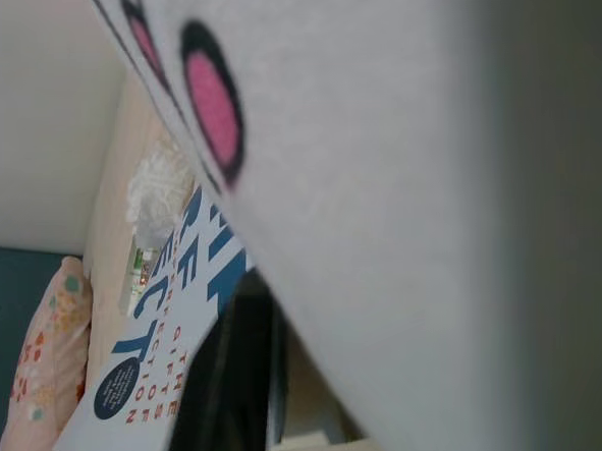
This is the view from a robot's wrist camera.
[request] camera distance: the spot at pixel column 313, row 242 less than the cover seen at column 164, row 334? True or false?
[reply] true
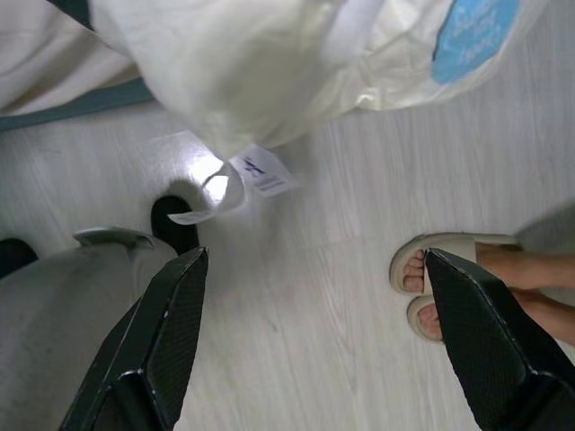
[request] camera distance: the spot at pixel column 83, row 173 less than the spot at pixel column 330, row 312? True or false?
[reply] true
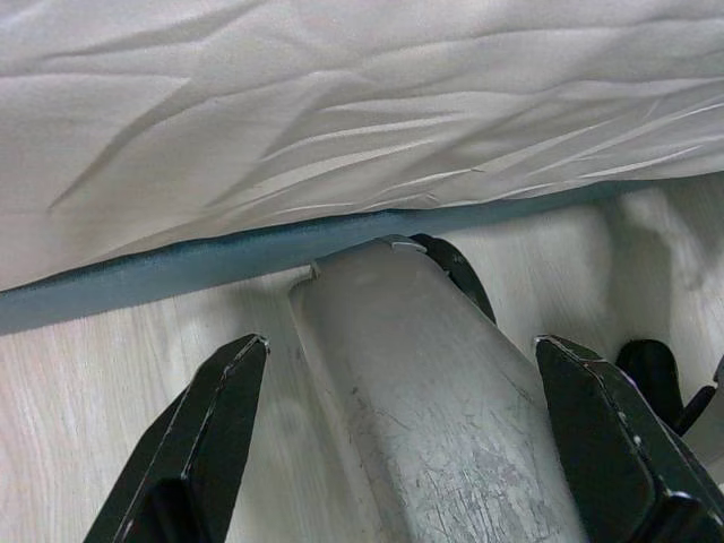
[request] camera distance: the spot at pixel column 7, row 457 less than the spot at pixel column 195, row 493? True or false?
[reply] false
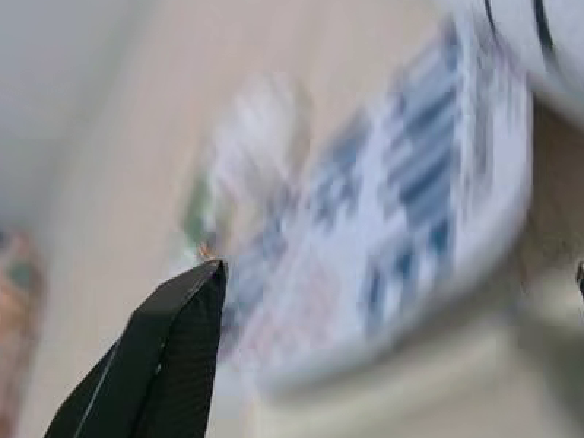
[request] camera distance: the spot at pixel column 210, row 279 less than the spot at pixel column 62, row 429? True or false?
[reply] false
